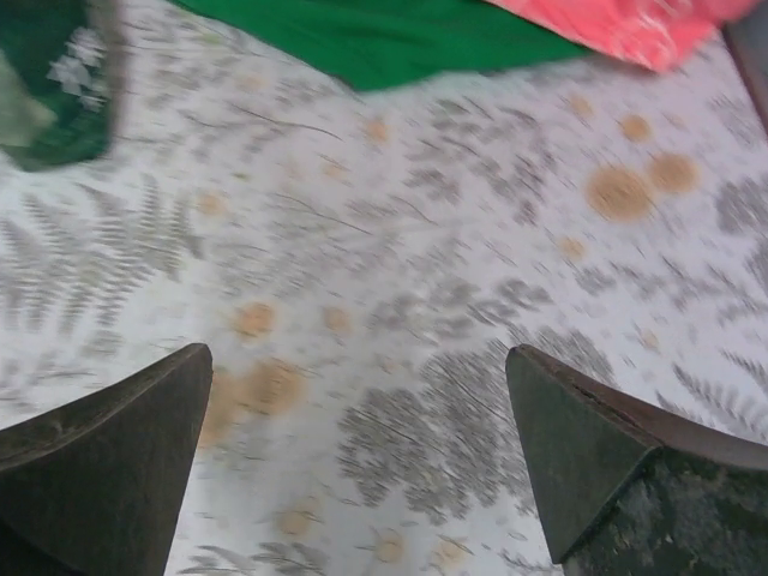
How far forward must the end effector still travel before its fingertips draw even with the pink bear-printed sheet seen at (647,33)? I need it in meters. Estimated 0.271 m.
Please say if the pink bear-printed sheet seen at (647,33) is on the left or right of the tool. Easy: right.
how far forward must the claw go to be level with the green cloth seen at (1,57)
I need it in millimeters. 170 mm more.
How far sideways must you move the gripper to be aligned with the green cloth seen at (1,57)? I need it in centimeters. Close to 17.7 cm left.
